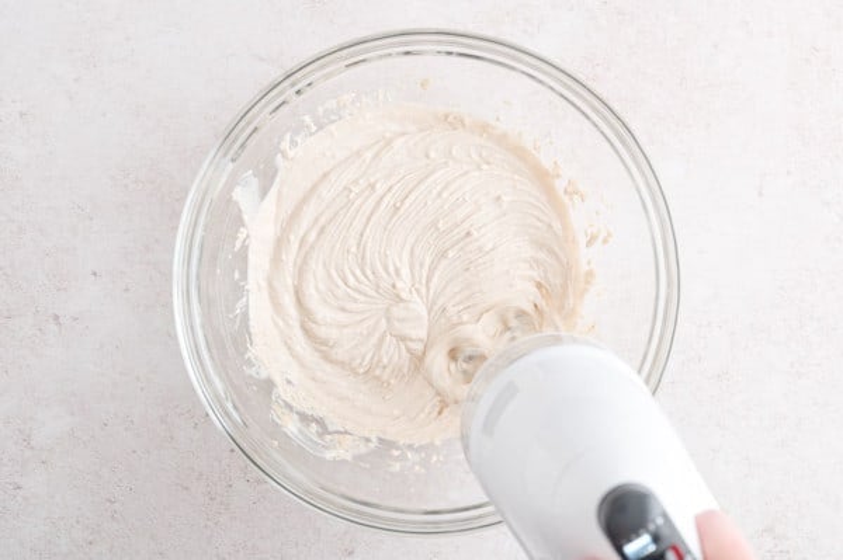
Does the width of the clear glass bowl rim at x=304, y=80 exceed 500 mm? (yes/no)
No
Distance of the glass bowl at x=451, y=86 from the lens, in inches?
It's 24.7 in away.
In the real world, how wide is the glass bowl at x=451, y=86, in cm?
Around 25.2 cm, I'd say.
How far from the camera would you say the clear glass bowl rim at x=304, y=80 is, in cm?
61.0 cm.
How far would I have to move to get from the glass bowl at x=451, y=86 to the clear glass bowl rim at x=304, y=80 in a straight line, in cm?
Roughly 7.6 cm.
